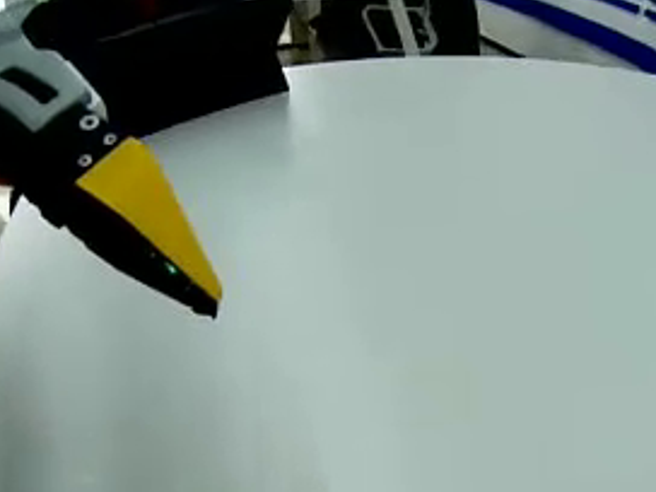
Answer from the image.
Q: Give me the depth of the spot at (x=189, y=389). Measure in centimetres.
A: ~23 cm
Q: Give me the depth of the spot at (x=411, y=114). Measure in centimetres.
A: ~50 cm
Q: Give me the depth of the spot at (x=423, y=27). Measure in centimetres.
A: ~224 cm
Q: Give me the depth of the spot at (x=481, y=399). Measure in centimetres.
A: ~22 cm
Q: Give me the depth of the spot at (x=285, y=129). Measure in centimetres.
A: ~48 cm
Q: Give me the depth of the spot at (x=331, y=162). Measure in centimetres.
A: ~42 cm
